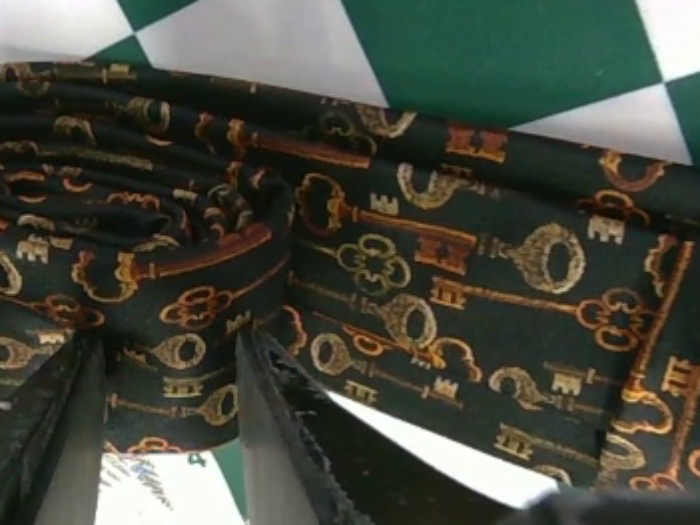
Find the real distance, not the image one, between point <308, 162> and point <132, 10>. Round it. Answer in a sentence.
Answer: That's roughly 4 centimetres.
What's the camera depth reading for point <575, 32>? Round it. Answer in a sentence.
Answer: It's 13 centimetres away.
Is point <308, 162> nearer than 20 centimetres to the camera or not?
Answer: Yes.
